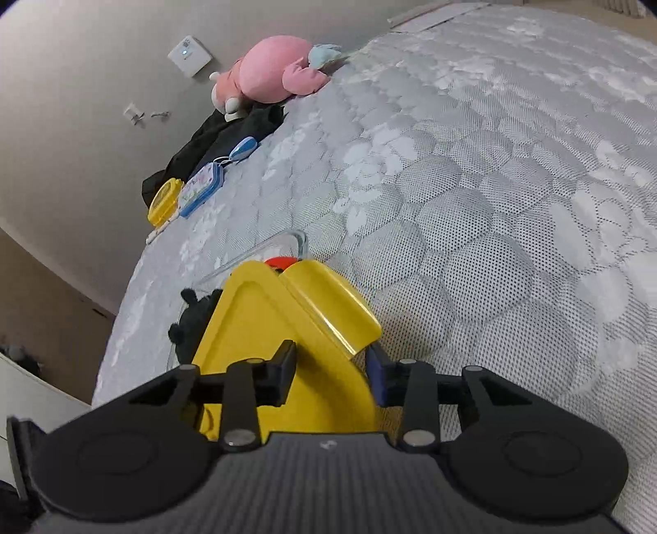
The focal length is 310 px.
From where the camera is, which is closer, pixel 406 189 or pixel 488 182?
pixel 488 182

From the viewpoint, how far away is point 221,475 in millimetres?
46

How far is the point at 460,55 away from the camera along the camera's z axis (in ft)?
1.46

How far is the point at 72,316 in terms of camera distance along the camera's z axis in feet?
5.54

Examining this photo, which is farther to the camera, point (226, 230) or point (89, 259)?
point (89, 259)

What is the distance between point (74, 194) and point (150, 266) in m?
1.26

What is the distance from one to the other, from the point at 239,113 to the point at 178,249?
0.57 metres

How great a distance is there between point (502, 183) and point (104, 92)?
1595 mm

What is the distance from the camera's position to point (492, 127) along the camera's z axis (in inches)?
11.50

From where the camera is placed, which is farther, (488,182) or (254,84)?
(254,84)

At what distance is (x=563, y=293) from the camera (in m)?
0.17

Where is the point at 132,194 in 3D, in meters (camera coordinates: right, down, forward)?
(-1.068, -0.459, 1.372)

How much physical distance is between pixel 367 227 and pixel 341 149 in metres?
0.20

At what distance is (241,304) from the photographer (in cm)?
18.7

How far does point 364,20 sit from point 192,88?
760 mm

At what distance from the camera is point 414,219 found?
0.949 ft

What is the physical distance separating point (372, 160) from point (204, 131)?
36.01 inches

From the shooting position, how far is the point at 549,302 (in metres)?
0.17

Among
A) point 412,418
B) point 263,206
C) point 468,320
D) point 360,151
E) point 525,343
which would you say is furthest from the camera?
point 263,206

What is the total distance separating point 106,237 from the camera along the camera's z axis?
5.097 feet

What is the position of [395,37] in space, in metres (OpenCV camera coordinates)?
(0.215, -0.787, 0.749)

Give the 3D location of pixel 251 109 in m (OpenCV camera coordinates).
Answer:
(-0.271, -0.589, 0.921)

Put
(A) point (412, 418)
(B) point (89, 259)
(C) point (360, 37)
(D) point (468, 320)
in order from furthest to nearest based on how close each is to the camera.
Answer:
(B) point (89, 259) → (C) point (360, 37) → (D) point (468, 320) → (A) point (412, 418)
